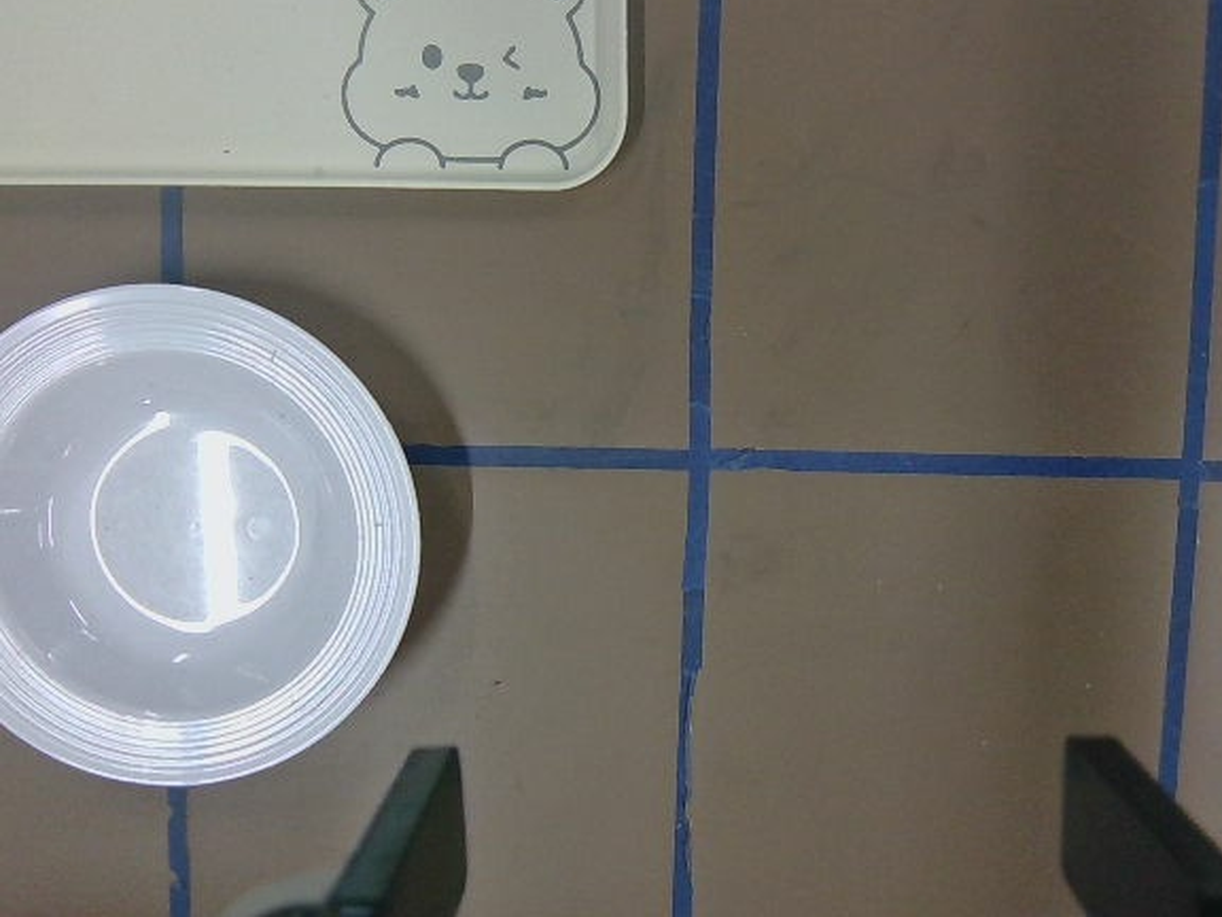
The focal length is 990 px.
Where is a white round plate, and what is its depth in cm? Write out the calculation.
Location: (208, 514)
Endpoints: (210, 291), (210, 782)
Span in the image = 782 − 291 = 491 px
Actual span ≈ 22.3 cm
Depth = focal length × actual span / span in the image = 990 × 22.3 / 491 = 45.0 cm
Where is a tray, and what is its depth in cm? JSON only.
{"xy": [242, 41], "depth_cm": 44.2}
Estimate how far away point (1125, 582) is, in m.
0.481
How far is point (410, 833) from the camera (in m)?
0.121
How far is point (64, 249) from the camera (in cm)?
45.2
